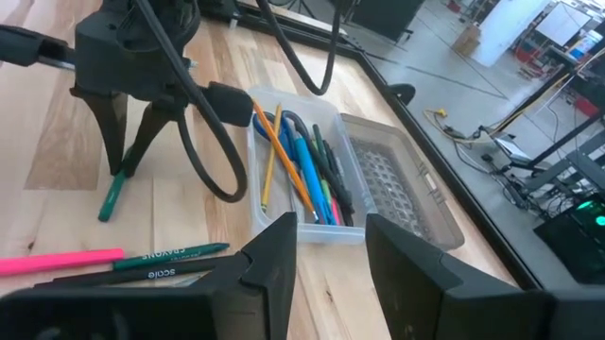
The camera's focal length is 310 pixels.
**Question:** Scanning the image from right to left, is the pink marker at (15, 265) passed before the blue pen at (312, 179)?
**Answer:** no

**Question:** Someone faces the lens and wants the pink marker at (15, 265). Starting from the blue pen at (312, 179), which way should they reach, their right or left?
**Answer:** right

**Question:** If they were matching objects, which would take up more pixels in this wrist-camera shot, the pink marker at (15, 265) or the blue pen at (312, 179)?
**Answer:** the pink marker

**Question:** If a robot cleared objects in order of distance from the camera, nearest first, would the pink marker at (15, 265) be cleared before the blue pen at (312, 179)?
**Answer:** yes

